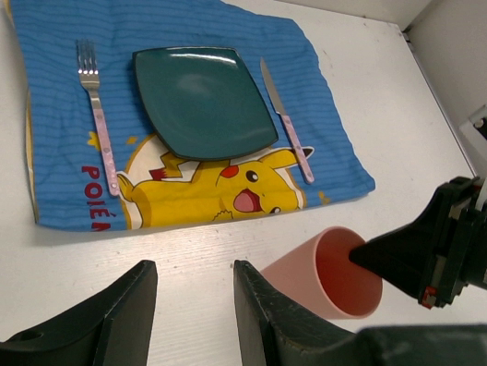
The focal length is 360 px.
The distance from the fingertips to the fork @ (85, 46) is 419 mm.
The distance from the fingertips to the teal plate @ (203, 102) is 393 mm.
